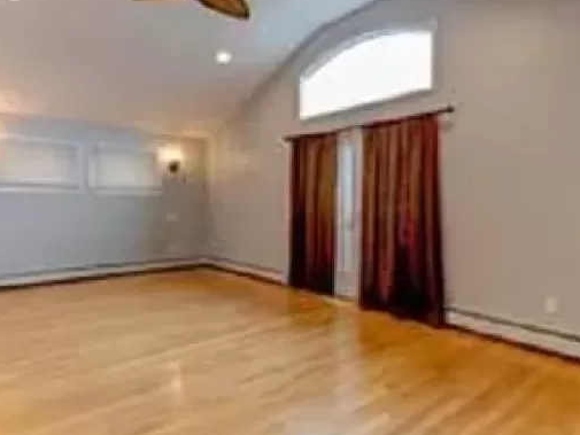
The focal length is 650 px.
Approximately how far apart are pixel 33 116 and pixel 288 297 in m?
4.06

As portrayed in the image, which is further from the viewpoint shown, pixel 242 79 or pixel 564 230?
pixel 242 79

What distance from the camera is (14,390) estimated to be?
4022mm

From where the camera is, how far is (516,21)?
17.8 ft

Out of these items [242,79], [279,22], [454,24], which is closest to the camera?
[454,24]

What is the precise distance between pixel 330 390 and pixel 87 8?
4.26 meters

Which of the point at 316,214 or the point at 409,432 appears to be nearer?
the point at 409,432

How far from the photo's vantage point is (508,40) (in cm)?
551

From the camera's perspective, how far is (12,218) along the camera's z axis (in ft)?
27.3

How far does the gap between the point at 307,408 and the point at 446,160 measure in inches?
126

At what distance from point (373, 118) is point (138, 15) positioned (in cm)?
266

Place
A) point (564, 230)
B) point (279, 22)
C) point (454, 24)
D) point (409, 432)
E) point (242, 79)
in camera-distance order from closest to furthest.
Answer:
point (409, 432)
point (564, 230)
point (454, 24)
point (279, 22)
point (242, 79)

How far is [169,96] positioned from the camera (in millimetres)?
8744

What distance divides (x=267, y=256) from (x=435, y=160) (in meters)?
3.67

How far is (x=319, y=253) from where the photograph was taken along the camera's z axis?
26.4ft

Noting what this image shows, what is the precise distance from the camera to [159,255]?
1018 cm

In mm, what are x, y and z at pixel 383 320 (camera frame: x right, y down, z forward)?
(927, 1029, 6432)

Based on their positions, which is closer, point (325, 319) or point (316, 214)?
point (325, 319)

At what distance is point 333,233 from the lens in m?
7.87

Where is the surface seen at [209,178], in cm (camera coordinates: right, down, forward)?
(-131, -64, 1069)

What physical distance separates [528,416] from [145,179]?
7462 mm

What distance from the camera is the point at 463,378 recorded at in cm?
437

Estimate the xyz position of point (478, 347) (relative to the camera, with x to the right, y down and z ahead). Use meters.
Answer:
(1.57, 1.08, 5.34)
